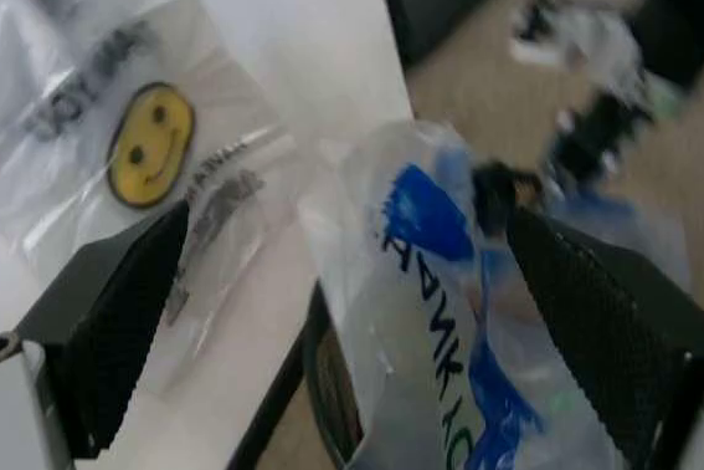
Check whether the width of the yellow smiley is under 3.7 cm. No
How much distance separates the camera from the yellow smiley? 45.5 cm, roughly.
